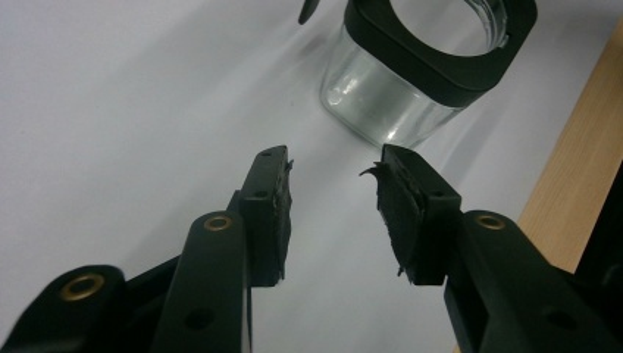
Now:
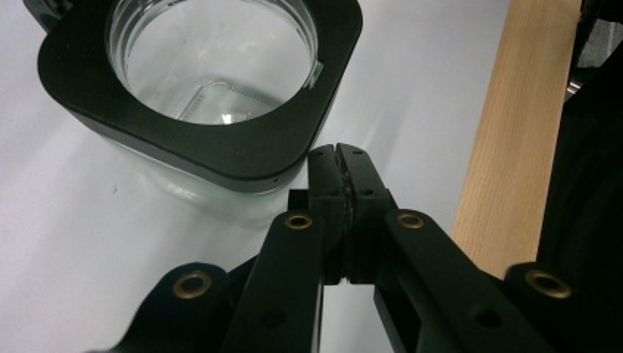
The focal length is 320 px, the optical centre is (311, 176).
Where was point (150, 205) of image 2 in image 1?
[314, 120]
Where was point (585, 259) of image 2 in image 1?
out of view
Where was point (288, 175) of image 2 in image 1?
[478, 97]
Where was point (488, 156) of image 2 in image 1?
[561, 160]
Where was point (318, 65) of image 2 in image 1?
[505, 36]
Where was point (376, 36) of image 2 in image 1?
hidden
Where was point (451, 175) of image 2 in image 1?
[533, 162]
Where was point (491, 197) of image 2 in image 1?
[557, 191]
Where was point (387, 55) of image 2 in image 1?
hidden
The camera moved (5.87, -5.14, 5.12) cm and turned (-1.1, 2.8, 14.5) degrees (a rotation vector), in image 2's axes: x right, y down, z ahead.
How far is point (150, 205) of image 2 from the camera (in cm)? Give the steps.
Match in image 1: (314, 120)
Lens distortion: small
With the camera's turn undone = (314, 120) rotated by (1.1, -2.8, -14.5) degrees = (284, 117)
Parallax in x = 284 − 150 = 134 px
Pixels from centre = 284 − 311 = -27 px
Depth = (focal length × move right − pixels from centre × move ahead) / parallax = (320 × 5.87 − (-27) × 5.12) / 134 = (1878.4 − (-138.24)) / 134 = 2016.64 / 134 = 15.0 cm
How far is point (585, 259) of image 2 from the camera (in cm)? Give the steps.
Match in image 1: out of view, so can't triangulate
Estimated depth ≈ 20.0 cm
